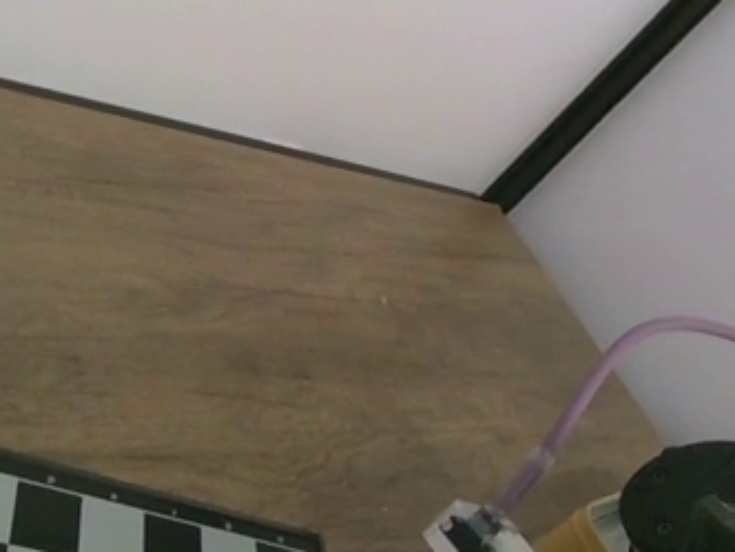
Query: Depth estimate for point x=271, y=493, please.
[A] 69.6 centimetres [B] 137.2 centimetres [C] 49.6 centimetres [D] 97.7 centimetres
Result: C
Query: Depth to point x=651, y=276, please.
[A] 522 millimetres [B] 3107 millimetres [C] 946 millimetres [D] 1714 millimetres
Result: C
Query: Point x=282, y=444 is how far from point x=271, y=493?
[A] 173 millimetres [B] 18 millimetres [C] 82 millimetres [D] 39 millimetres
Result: D
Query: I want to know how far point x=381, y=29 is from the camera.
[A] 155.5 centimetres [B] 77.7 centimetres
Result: B
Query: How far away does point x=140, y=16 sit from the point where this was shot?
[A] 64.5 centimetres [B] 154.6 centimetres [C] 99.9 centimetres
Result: A
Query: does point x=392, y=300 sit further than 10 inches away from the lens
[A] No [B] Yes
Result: B
